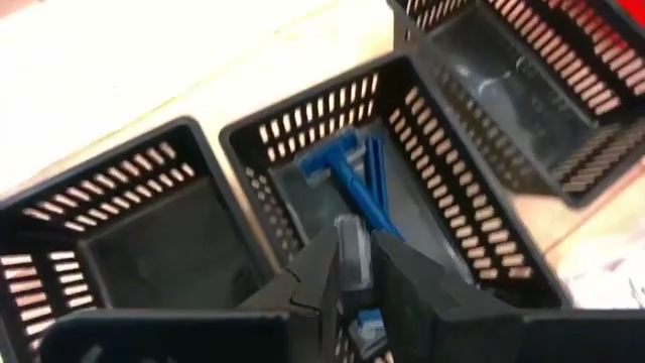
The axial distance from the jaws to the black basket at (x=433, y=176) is 90 mm.
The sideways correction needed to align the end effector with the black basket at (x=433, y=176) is 55 mm right.
